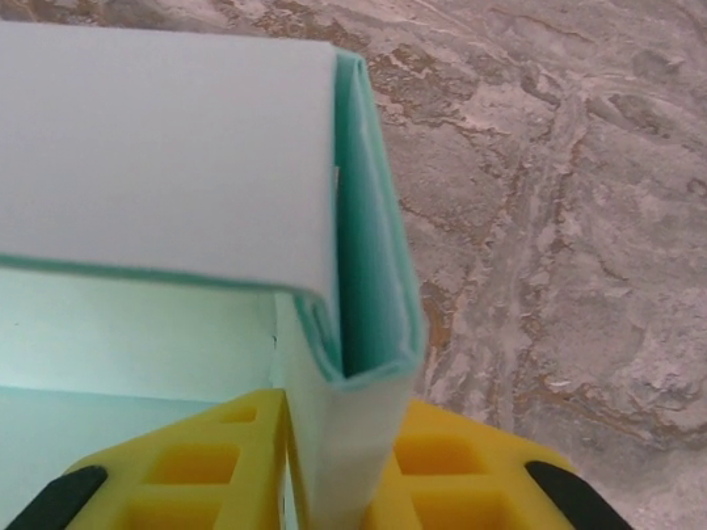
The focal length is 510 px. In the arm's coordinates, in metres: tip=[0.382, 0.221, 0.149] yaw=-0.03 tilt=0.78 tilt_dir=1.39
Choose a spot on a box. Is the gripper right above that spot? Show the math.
Box: at (112, 142)
Where the gripper would land: (315, 409)
Offset right in the image ≈ -0.033 m
Offset up in the image ≈ 0.037 m
Image right, in the arm's axes = (cos(yaw), sin(yaw)) = (cos(-0.03), sin(-0.03)) = (1.000, -0.030)
Image up, in the arm's axes = (-sin(yaw), cos(yaw)) = (0.030, 1.000)
Move = offset right * image right + offset up * image up = -0.033 * (1.000, -0.030) + 0.037 * (0.030, 1.000) = (-0.032, 0.038) m
New position = tip + move = (0.382, 0.221) + (-0.032, 0.038) = (0.350, 0.259) m
Distance to move = sqrt((-0.032)^2 + 0.038^2) = 0.050 m
Lined up (within 0.02 m)? 0.050 >= 0.02, so no
